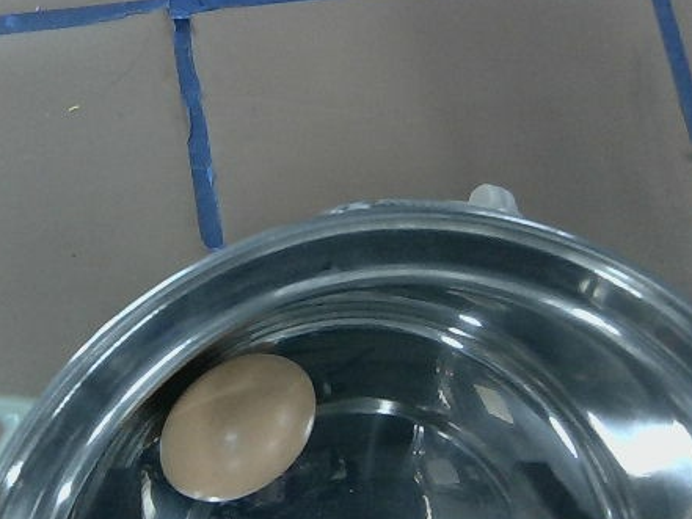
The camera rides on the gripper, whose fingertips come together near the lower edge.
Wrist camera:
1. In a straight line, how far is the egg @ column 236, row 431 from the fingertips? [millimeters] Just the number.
82
